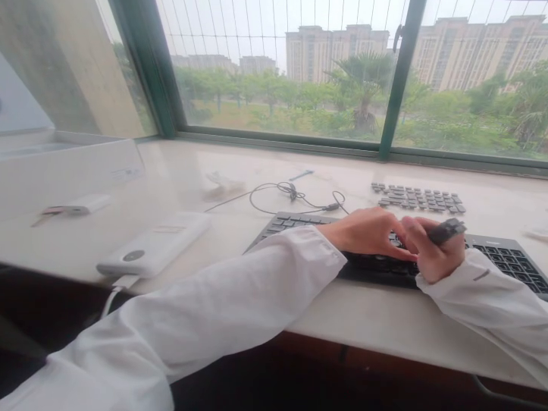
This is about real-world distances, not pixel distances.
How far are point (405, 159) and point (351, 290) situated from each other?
68.5 centimetres

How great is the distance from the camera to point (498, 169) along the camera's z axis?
63.0 centimetres

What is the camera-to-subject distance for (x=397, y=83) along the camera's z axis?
1.933 ft

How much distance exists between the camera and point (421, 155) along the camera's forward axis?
72.7cm

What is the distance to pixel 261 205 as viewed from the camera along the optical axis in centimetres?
54.6

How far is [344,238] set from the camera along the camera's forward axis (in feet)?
0.97

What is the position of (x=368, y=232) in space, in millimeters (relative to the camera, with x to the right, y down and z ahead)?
(122, 47, 292)

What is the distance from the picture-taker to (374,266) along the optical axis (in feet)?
1.02

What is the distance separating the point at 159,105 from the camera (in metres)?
1.09

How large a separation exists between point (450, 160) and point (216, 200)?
785mm

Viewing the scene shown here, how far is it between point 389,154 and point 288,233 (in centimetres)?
65.4

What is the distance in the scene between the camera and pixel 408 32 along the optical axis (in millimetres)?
495

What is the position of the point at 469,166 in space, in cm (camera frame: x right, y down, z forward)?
(69.7, -18.0, 68.1)

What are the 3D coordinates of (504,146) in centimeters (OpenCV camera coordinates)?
(507.9, -170.5, 393.4)

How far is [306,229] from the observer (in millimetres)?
317

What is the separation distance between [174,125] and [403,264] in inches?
47.34
